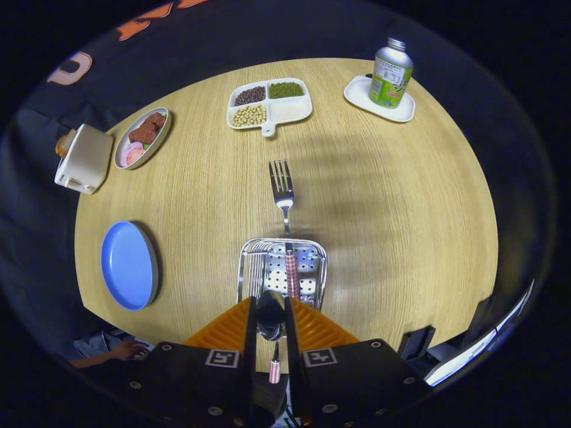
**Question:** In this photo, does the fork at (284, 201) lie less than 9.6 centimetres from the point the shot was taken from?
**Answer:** No.

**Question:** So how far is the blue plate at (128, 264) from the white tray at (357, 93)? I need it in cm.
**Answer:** 59.0 centimetres.

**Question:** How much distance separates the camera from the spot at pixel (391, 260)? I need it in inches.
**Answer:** 8.6 inches.

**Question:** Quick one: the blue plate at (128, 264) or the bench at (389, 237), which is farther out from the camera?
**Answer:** The blue plate.

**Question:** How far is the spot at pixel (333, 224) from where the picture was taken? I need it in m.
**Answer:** 0.243 metres.

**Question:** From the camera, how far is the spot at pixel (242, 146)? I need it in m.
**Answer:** 0.297 metres.

